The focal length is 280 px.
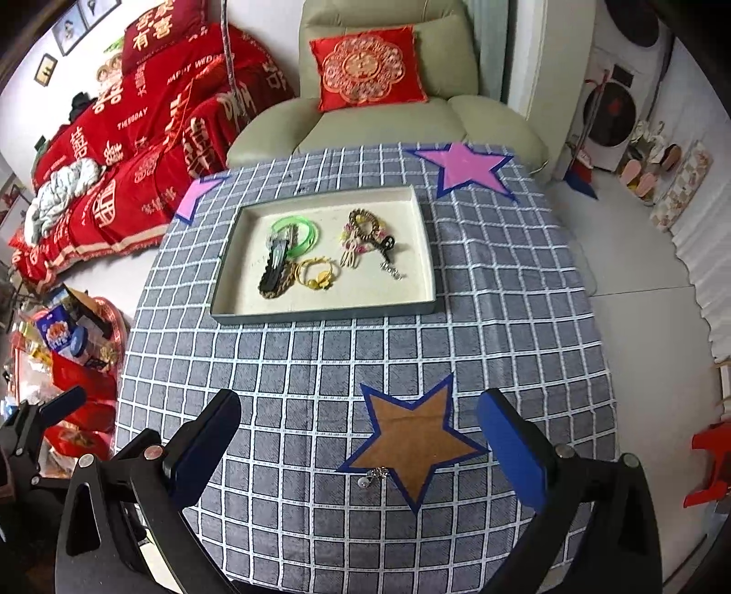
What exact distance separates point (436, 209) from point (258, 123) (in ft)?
2.425

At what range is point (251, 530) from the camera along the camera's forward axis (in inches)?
9.56

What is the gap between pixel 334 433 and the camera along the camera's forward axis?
290 mm

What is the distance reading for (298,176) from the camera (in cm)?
49.2

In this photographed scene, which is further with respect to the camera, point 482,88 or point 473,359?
point 482,88

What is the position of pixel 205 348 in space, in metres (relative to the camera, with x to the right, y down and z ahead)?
(-0.216, 0.051, 0.355)

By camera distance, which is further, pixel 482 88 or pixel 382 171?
pixel 482 88

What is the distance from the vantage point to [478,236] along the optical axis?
380 millimetres

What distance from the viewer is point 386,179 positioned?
1.499 feet

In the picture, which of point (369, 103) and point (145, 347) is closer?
point (145, 347)

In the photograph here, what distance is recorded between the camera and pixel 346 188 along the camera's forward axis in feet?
1.498

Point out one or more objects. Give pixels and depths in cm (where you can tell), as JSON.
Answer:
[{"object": "glossy green bangle", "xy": [299, 233]}, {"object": "shallow rectangular tray", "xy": [320, 315], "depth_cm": 33.7}, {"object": "brown star", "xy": [411, 443], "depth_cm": 27.6}, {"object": "small silvery trinket", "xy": [373, 475], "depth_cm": 26.4}]

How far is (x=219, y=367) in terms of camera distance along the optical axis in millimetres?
340

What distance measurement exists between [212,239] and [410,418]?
43.6 centimetres

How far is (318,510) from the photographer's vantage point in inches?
9.89

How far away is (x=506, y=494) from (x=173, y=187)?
1.380 metres

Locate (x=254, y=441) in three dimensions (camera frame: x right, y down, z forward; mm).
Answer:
(-124, 153, 294)

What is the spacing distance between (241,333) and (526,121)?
95.7 cm
